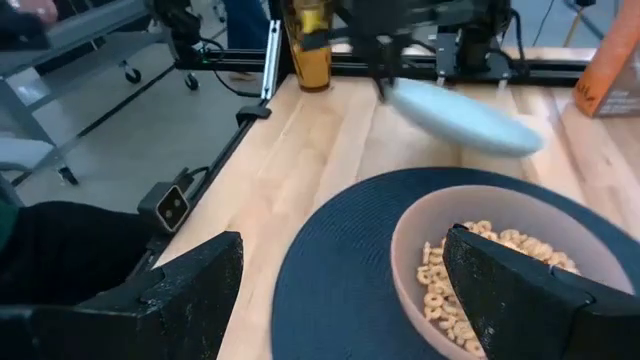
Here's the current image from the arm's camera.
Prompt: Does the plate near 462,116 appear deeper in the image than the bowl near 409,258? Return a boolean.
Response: true

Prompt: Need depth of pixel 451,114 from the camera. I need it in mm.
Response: 370 mm

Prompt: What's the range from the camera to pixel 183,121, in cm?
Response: 223.0 cm

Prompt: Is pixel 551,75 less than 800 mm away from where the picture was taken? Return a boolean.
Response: true

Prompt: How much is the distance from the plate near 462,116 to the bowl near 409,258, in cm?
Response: 18.2 cm

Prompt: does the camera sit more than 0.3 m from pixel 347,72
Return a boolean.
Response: true

